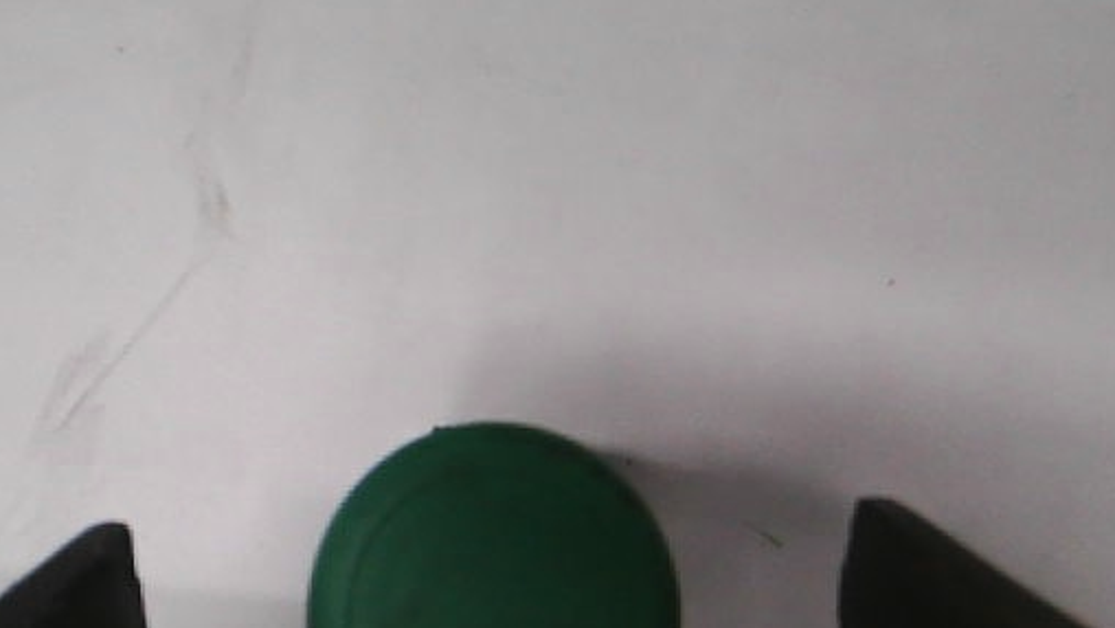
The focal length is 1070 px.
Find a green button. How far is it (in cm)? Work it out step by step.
Pixel: (494, 600)
Edge pixels: (308, 615), (677, 615)
Size in pixels = 677 - 308 = 369 px
True size: about 3.6 cm
Depth = focal length * true size / size in pixels = 1070 * 3.6 / 369 = 10.4 cm
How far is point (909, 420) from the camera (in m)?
0.180
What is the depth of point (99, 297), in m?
0.184
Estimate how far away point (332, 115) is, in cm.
19.0
